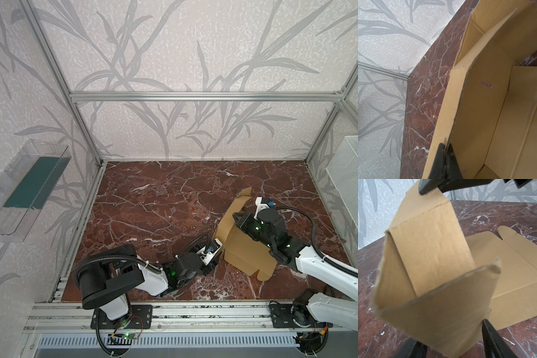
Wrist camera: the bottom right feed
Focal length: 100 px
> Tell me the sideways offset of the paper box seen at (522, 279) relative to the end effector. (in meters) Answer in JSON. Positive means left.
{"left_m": -0.128}
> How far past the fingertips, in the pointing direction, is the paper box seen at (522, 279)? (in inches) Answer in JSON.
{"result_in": 3.9}
